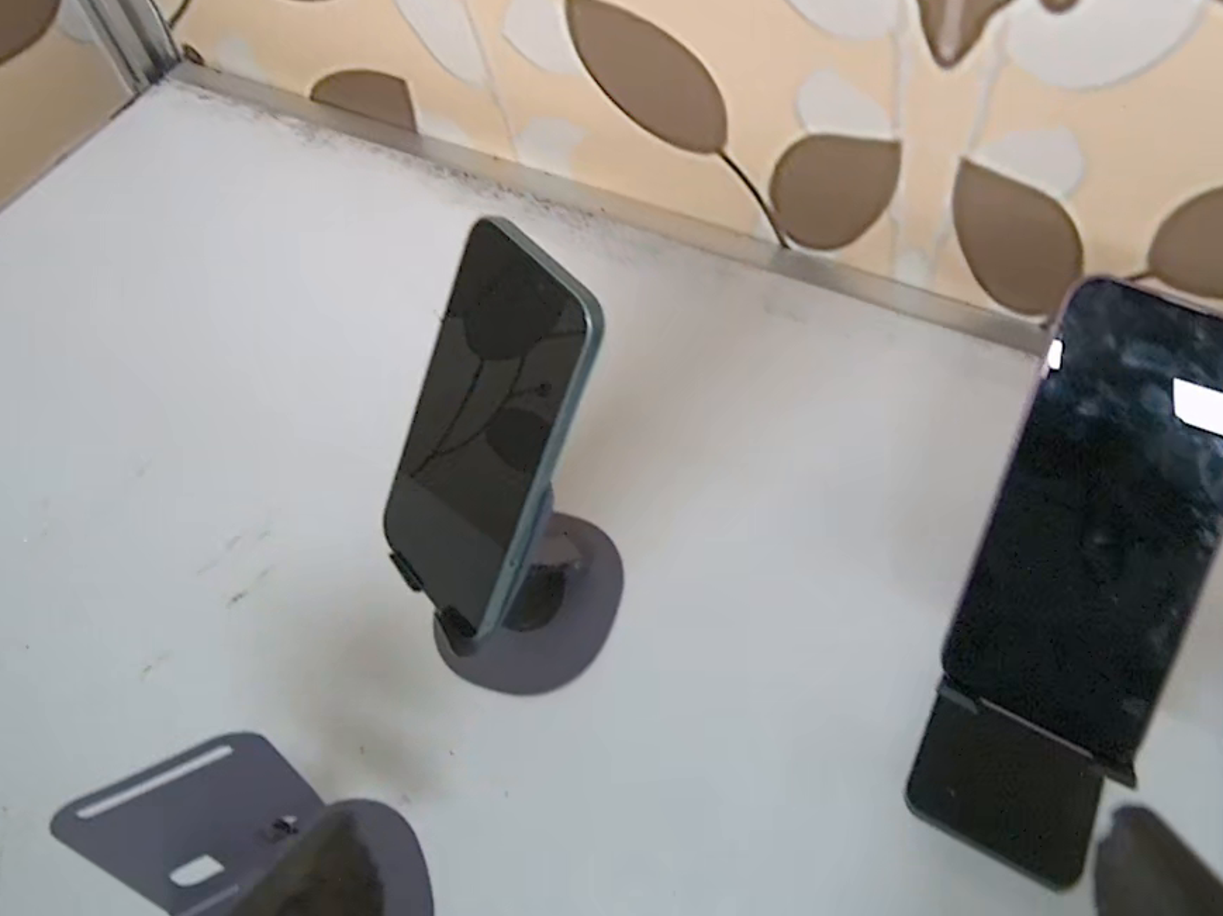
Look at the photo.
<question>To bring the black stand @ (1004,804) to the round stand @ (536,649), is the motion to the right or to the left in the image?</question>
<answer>left</answer>
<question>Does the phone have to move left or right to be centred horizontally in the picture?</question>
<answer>left</answer>
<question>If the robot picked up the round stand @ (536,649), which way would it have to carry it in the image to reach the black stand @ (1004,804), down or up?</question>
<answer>down</answer>
